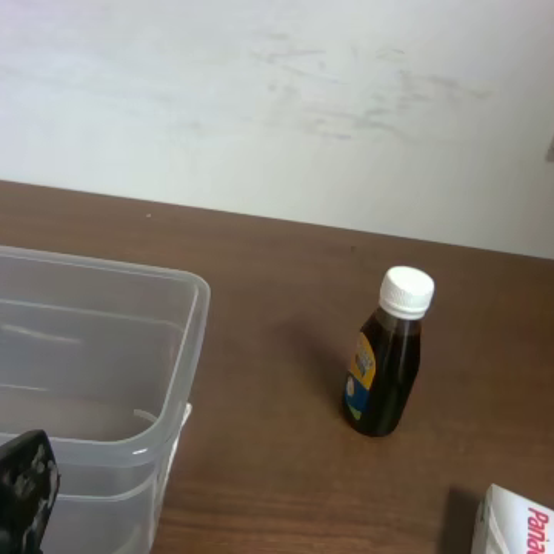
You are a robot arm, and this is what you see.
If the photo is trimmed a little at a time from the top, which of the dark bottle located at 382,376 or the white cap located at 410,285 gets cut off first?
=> the white cap
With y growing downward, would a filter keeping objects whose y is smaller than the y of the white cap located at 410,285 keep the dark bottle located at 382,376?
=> no
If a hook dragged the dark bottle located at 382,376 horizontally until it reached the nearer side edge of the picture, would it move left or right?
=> right
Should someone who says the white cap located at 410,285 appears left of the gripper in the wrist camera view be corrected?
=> yes
